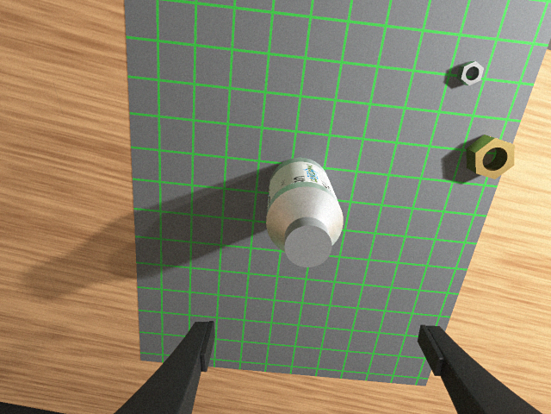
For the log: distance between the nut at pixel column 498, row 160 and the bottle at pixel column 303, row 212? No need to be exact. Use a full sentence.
The real-world distance between the nut at pixel column 498, row 160 and the bottle at pixel column 303, row 212 is approximately 20 cm.
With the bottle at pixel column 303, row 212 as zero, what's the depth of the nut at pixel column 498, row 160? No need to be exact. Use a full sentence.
The range offset of the nut at pixel column 498, row 160 beyond the bottle at pixel column 303, row 212 is 8 cm.
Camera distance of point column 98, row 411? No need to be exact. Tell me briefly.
The scene depth at point column 98, row 411 is 45 cm.
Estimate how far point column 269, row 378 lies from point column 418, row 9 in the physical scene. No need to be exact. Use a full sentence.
The direct distance between point column 418, row 9 and point column 269, row 378 works out to 40 cm.
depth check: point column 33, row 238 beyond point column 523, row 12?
Yes
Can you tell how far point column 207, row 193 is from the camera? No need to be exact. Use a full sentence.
In camera coordinates, point column 207, row 193 has a depth of 34 cm.
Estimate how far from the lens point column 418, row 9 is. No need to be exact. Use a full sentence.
The camera sees point column 418, row 9 at a depth of 28 cm.
